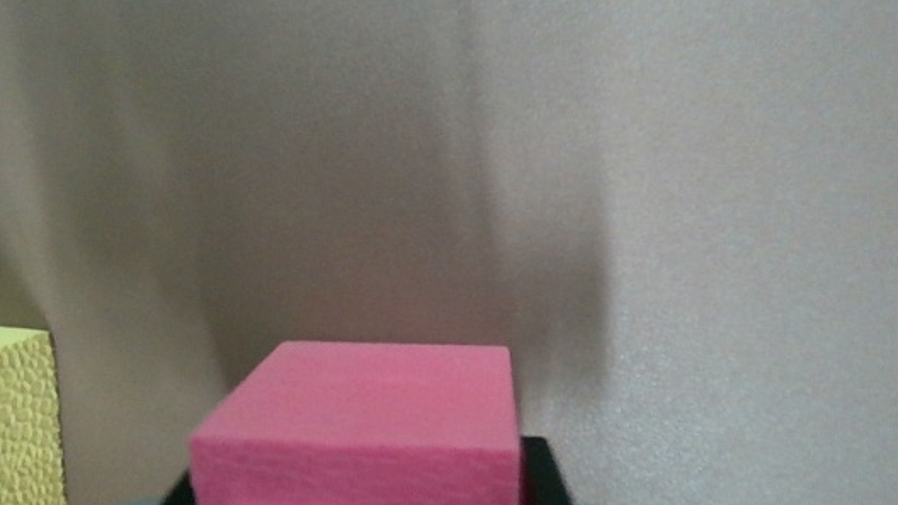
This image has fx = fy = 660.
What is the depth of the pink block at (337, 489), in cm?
11.6
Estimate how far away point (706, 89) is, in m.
0.16
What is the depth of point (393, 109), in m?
0.17
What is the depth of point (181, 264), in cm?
17.7
